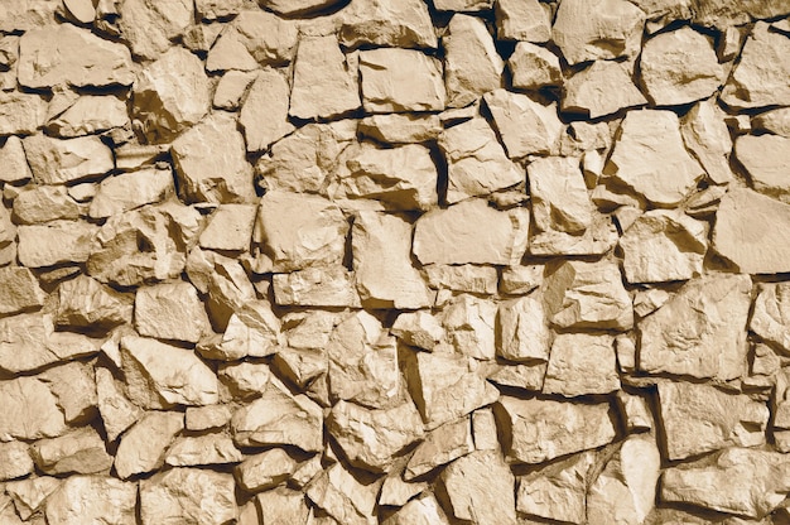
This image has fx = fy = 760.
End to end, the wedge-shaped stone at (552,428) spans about twenty-nine centimetres.
